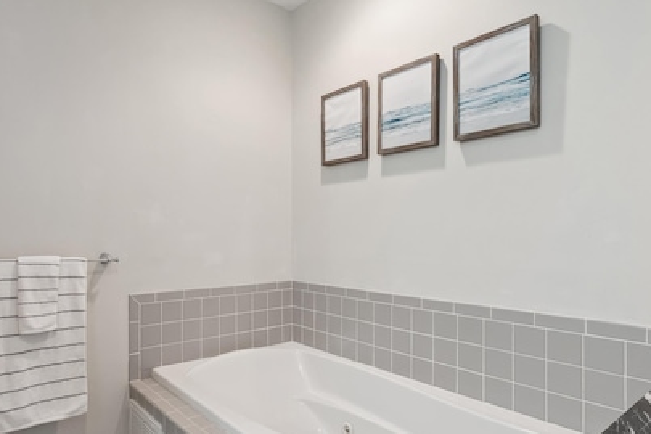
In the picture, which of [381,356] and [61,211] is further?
[381,356]

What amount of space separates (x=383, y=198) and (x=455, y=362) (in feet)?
2.76

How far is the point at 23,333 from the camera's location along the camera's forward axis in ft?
4.99

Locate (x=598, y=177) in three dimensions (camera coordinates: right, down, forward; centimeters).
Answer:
(91, -13, 159)

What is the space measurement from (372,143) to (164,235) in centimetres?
118

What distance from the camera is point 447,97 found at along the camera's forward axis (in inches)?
78.1

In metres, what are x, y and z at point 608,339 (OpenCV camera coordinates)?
(0.94, 0.42, 1.54)

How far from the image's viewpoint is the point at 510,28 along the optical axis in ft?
5.81

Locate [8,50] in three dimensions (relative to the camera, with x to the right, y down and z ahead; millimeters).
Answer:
(-1332, -697, 1655)

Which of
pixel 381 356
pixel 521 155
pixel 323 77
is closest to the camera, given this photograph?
pixel 521 155

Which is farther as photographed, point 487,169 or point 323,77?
point 323,77

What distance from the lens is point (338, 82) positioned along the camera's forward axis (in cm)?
245

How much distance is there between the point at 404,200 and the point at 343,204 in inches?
15.4

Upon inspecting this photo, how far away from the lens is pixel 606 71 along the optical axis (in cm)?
159

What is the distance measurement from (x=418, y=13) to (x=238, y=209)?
4.36ft

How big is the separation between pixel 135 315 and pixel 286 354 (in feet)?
2.95

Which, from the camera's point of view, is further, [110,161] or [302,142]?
[302,142]

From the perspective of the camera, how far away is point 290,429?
2.10 metres

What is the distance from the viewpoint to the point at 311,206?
2.56 m

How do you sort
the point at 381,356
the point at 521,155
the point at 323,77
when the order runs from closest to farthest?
the point at 521,155
the point at 381,356
the point at 323,77

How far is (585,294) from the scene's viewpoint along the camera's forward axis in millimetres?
1594

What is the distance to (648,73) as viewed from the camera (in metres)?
1.51

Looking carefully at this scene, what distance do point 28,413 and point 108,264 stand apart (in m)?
0.71
